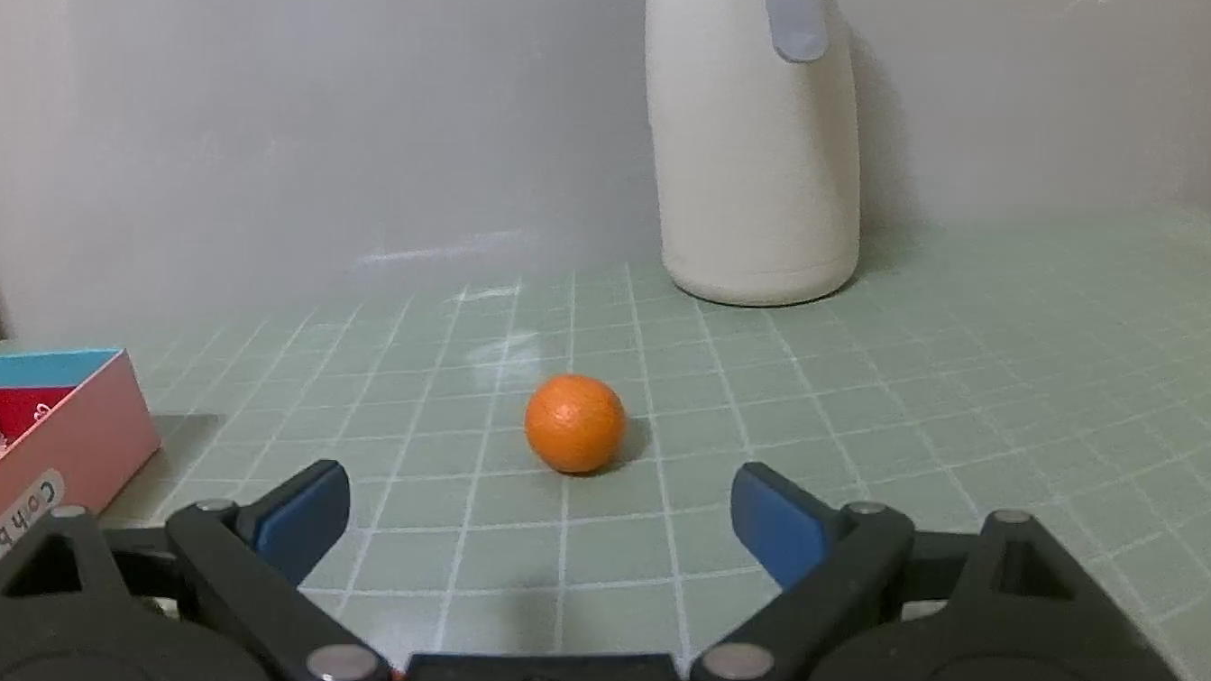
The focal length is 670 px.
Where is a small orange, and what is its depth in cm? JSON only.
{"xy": [571, 417], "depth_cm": 24.2}
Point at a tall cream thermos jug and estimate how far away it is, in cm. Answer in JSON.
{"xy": [747, 46], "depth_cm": 31.0}
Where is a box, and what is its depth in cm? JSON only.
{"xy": [25, 462], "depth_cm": 21.0}
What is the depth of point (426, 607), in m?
0.196
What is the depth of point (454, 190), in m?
0.490
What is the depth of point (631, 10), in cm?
43.1
